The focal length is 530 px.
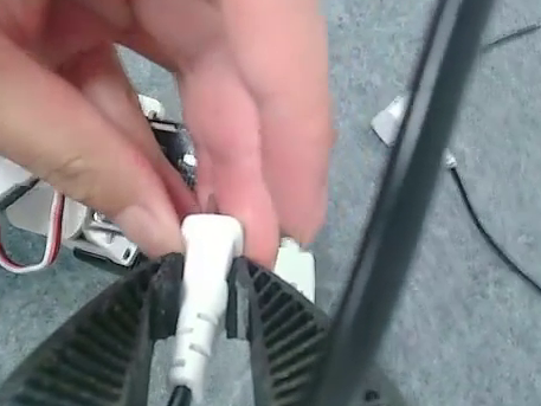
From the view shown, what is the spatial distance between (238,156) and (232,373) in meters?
0.202

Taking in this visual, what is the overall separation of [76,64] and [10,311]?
197 millimetres

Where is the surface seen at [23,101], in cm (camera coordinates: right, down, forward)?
(-5.0, -2.0, 10.5)

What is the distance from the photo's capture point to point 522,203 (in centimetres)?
40.2

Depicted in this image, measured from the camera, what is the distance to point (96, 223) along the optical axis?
0.213 meters

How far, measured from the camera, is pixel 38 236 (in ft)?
0.980

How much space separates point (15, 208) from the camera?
0.646 ft

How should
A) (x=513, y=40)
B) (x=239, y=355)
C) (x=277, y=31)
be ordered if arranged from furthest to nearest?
(x=513, y=40) > (x=239, y=355) > (x=277, y=31)

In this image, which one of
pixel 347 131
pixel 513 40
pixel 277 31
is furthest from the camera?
pixel 513 40

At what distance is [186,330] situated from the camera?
0.126m

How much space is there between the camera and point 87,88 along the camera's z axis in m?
0.143

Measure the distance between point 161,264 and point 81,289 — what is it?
19.1 cm

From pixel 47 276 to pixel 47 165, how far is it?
20.5cm

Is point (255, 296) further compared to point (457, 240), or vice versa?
point (457, 240)

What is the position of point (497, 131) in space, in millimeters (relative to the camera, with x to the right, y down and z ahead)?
(170, -53, 408)

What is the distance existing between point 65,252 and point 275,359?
0.234 m

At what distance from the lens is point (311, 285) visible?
12.69 inches

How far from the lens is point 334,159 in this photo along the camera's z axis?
1.191ft

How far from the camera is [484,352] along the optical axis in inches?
14.52

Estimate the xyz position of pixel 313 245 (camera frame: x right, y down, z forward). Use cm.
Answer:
(2.7, 2.7, 34.5)

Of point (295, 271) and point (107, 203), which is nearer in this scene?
point (107, 203)

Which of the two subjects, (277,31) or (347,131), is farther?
(347,131)

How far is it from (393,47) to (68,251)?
10.49 inches
